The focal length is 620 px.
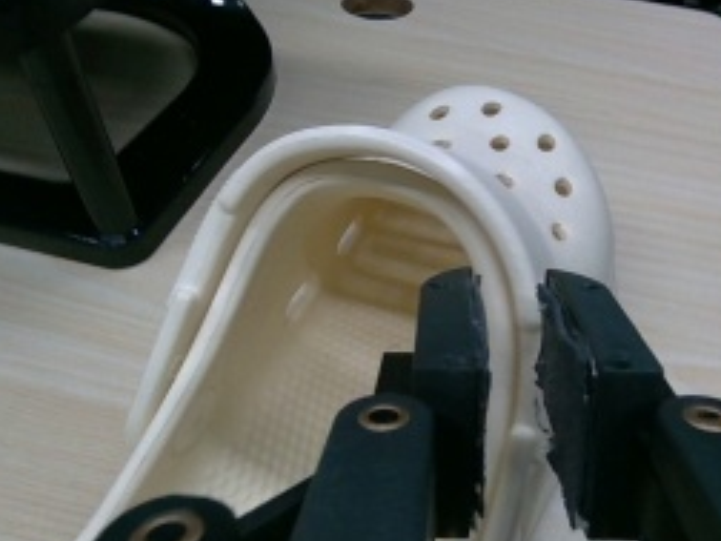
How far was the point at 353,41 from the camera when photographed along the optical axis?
15.62 inches

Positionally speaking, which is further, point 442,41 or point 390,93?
point 442,41

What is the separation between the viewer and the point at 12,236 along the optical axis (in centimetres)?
26.8

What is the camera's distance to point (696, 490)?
2.22 inches

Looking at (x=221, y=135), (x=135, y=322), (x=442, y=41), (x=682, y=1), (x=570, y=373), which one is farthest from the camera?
(x=682, y=1)

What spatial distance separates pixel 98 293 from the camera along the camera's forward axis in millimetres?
253

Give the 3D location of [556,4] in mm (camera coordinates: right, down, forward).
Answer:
(143, -194, 439)

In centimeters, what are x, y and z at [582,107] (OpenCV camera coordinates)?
(12.7, -9.4, 34.4)

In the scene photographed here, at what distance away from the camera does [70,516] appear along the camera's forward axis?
193 millimetres

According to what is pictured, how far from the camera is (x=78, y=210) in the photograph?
0.27 m

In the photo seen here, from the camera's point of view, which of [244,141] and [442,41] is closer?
[244,141]

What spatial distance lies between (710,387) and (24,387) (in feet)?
0.79

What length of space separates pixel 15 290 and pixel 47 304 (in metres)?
0.02

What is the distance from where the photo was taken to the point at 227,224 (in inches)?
6.20

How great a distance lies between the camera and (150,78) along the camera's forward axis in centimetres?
36.2

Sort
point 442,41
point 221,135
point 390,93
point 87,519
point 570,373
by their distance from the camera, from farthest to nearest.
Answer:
point 442,41 > point 390,93 > point 221,135 > point 87,519 > point 570,373

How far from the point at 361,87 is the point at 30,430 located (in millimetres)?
237

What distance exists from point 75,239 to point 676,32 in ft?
1.30

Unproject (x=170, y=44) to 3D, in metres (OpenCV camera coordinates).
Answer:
(-0.111, -0.134, 0.390)

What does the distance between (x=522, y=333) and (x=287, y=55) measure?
0.31m

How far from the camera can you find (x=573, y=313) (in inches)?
3.46

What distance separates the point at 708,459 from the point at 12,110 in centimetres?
36.4

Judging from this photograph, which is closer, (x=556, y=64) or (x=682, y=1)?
(x=556, y=64)
